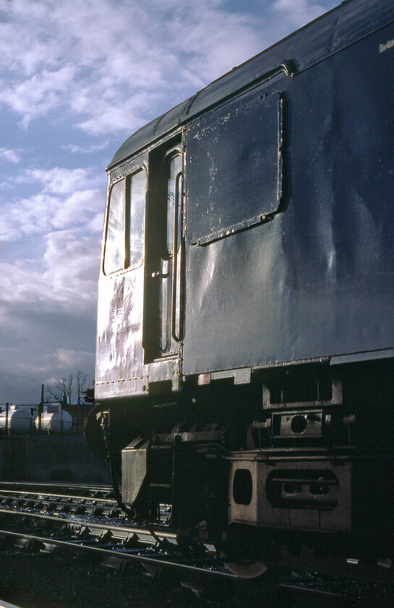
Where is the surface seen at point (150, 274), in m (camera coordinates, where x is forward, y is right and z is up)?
(6.17, -0.45, 0.28)

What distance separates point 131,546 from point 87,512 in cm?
372

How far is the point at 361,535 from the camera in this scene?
3824mm

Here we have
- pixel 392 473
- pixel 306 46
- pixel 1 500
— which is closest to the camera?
pixel 392 473

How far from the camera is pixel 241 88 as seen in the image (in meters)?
5.33

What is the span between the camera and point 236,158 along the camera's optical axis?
5.14 metres

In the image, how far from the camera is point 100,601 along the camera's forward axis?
4938mm

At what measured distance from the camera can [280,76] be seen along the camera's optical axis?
16.2 ft

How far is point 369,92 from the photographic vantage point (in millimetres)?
4090

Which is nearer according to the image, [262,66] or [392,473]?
[392,473]

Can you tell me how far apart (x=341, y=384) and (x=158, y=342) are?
2.35 m

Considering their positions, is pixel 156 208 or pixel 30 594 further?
pixel 156 208

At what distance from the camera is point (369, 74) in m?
4.11

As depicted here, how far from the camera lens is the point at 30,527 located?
9.13 metres

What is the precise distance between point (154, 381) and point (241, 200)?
6.08 ft

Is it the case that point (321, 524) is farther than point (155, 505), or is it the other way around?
point (155, 505)

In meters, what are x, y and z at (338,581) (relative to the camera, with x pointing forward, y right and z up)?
(5.05, 1.11, -2.17)

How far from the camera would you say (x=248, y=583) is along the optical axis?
16.0 feet

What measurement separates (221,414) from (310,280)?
1.67 metres

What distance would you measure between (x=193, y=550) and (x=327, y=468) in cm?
298

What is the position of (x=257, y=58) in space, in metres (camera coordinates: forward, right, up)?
(5.50, 0.51, 2.08)

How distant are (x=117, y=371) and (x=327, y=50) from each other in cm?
360

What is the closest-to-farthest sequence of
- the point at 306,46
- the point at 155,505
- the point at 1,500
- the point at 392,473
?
the point at 392,473 → the point at 306,46 → the point at 155,505 → the point at 1,500
